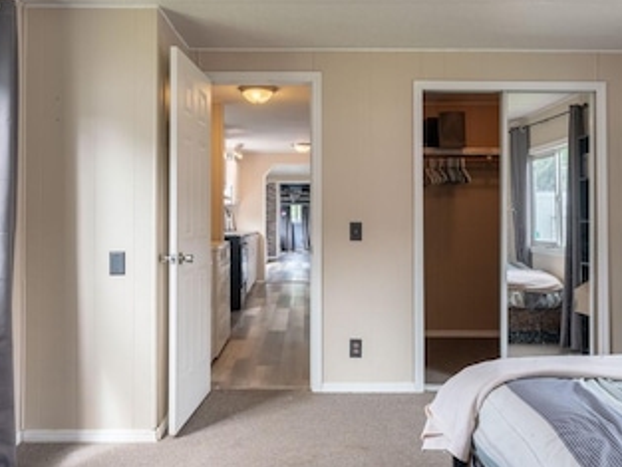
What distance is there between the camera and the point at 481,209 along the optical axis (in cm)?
506

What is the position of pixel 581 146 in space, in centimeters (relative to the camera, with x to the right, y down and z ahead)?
(186, -60, 369)

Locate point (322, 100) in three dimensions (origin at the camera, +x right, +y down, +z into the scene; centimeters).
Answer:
(6, -88, 343)

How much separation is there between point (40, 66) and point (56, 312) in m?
1.28

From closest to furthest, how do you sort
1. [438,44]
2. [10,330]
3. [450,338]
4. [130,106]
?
[10,330]
[130,106]
[438,44]
[450,338]

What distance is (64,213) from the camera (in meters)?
2.60

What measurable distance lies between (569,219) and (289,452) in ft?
8.49

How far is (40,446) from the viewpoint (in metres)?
2.53

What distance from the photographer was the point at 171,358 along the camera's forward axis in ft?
8.66

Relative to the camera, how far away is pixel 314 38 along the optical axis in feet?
10.5

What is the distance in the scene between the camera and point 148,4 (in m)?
2.66

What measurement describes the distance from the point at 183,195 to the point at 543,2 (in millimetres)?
2127

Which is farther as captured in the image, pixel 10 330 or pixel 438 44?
pixel 438 44

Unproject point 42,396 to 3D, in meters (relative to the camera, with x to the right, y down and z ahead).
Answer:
(-1.40, 0.85, 2.58)

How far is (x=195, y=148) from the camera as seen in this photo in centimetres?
298

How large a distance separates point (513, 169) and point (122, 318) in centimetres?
291

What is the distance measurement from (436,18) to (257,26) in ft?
3.32

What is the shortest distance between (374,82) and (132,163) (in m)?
1.69

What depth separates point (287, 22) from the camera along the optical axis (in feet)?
9.70

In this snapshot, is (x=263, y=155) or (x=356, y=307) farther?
(x=263, y=155)

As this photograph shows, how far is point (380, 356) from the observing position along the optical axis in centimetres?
342

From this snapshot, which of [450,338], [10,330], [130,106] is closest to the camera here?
[10,330]

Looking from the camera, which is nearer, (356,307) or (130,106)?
(130,106)
